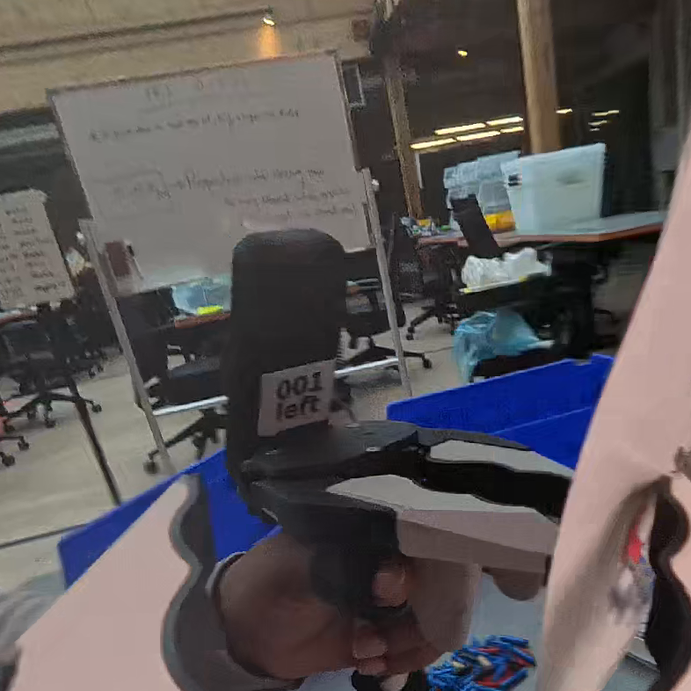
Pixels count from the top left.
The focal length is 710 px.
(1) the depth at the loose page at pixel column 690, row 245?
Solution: 10.6 cm
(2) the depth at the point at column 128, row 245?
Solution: 262.2 cm
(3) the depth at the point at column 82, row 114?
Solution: 256.4 cm
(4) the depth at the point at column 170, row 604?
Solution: 9.4 cm
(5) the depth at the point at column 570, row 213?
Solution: 469.0 cm
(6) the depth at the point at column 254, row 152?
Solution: 263.7 cm
